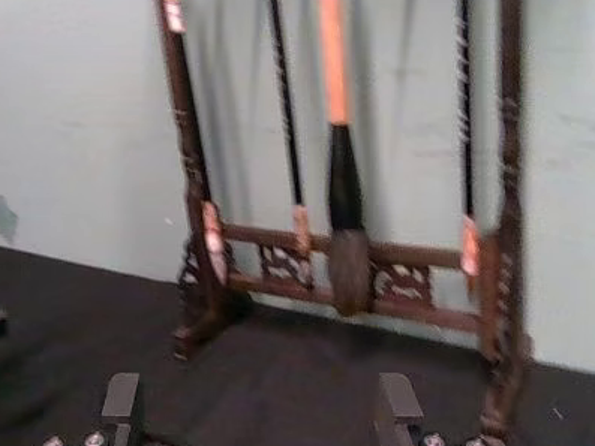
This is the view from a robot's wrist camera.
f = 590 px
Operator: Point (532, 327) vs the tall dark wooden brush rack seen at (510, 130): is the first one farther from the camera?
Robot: Yes
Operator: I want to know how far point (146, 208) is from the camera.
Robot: 63.3 cm
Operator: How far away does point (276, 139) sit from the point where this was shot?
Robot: 50.8 cm
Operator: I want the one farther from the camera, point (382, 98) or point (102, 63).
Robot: Point (102, 63)
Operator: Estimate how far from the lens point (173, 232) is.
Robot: 62.3 cm
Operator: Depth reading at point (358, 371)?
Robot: 46.2 cm
